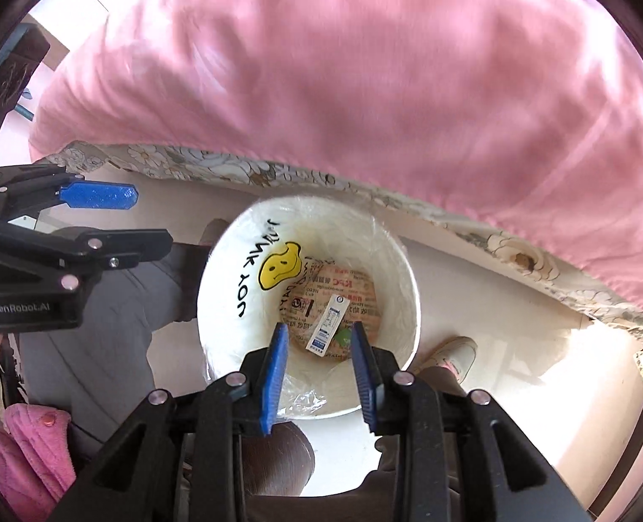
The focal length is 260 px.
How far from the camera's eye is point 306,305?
508 millimetres

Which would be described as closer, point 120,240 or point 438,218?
point 120,240

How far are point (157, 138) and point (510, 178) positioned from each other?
27.3 cm

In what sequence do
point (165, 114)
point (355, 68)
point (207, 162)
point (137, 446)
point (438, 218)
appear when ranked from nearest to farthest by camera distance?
point (137, 446), point (355, 68), point (165, 114), point (438, 218), point (207, 162)

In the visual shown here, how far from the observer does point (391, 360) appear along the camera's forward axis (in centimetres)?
8.9

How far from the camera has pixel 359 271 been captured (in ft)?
1.540

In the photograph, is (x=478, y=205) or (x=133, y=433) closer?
(x=133, y=433)

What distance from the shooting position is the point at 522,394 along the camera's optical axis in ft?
1.358

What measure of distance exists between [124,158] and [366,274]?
47.7 cm

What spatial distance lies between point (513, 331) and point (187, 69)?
0.671 meters

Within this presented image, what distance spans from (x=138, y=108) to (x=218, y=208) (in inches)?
19.68

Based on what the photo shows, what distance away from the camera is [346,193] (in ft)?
0.951

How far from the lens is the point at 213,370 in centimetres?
24.6

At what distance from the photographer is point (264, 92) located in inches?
4.41

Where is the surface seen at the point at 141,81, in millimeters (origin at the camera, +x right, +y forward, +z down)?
(-130, 119, -133)

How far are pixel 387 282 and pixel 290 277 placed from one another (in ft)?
0.659

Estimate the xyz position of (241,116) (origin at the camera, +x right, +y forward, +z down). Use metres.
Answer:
(-0.047, 0.132, -0.087)

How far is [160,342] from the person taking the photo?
60.4 centimetres

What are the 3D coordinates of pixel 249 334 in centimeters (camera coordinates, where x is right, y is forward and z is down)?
(-10.9, 37.0, 11.1)

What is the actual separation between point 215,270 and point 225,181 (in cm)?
12.4

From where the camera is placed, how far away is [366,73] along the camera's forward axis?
0.086 m

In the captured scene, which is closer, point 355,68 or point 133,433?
point 133,433

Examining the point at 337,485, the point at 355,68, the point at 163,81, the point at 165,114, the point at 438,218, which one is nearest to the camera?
the point at 355,68
